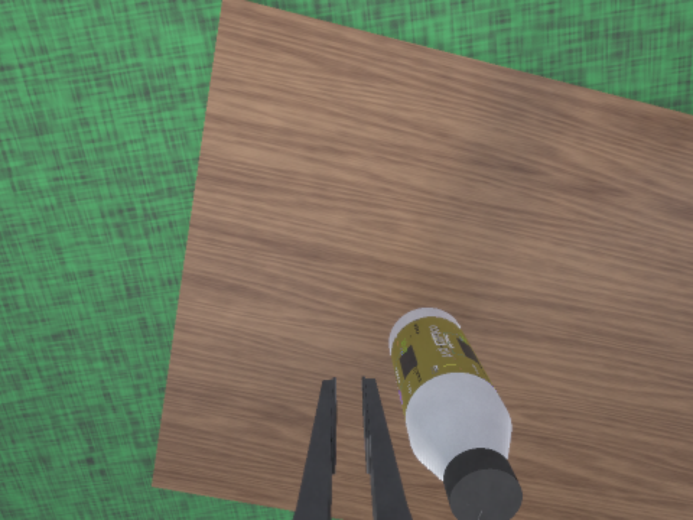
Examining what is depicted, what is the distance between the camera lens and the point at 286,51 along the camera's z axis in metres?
0.29

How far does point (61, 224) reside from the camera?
0.32 m

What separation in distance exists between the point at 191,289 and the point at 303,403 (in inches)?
4.42

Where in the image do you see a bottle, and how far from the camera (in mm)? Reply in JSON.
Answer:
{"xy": [454, 415], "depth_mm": 230}

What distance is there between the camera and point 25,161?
305 millimetres

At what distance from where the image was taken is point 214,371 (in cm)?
34.6

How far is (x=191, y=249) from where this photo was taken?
0.32 m

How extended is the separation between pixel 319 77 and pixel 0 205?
0.21 m

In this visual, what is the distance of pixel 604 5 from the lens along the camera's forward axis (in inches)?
11.26

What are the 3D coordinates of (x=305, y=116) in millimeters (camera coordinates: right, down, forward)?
(-25, -85, 298)

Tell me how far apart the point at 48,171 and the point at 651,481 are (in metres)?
0.48

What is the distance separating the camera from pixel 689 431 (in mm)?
369

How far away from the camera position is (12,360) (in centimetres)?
34.3

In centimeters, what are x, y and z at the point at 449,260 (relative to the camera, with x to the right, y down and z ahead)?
(6.7, 0.0, 32.6)
